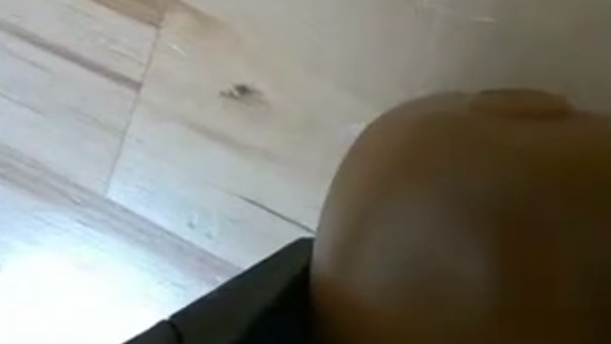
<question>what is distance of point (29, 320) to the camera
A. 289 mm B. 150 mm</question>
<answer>B</answer>
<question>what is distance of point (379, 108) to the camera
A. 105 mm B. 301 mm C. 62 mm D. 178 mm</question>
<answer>A</answer>
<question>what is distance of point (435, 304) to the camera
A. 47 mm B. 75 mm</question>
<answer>B</answer>
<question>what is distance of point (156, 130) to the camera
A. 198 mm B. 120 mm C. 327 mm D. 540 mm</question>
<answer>B</answer>
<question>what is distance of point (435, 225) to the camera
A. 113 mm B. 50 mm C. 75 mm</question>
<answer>C</answer>
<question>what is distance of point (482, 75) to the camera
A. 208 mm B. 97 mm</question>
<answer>B</answer>
